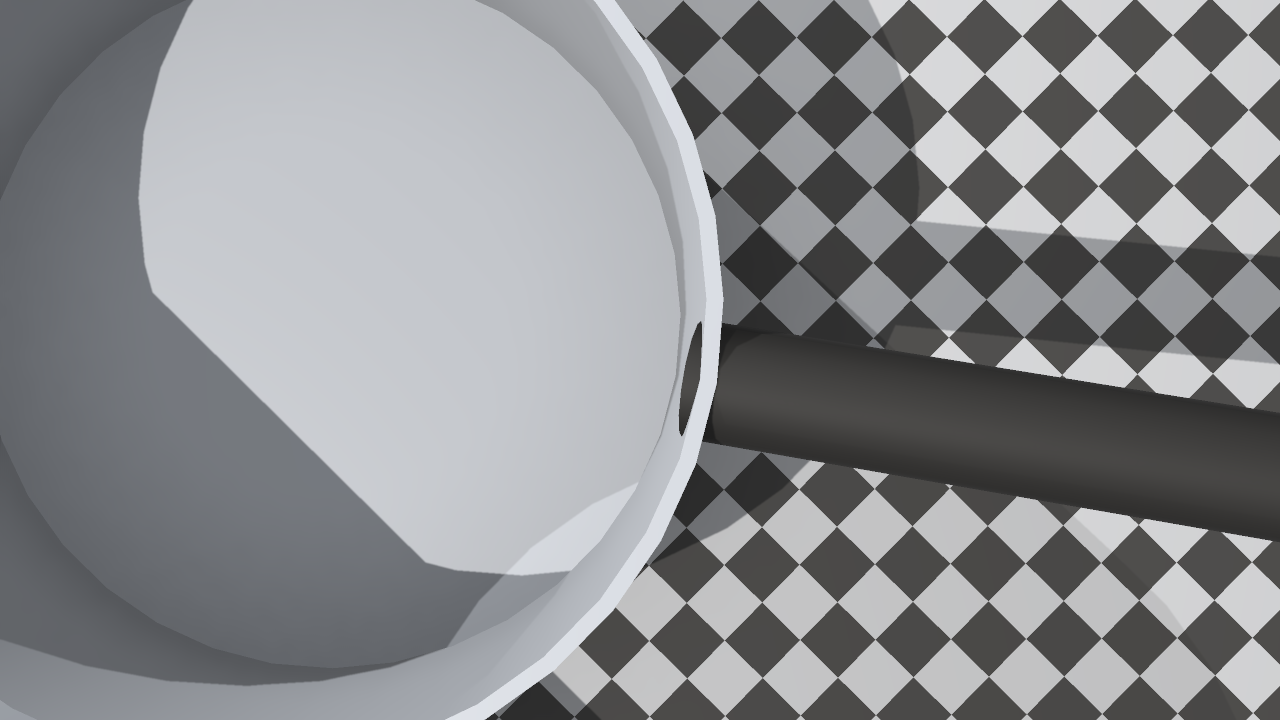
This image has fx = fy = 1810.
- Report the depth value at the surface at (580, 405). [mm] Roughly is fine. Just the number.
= 410
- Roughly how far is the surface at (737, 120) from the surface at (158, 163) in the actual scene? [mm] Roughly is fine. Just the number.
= 132
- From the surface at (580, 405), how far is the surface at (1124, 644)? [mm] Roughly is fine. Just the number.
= 136
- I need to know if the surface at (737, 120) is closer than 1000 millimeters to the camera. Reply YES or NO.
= YES
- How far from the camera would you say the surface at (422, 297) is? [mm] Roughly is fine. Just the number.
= 410
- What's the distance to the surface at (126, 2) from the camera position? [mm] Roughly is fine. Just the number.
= 393
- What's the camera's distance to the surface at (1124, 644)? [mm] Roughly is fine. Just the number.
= 413
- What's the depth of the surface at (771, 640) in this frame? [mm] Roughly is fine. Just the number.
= 413
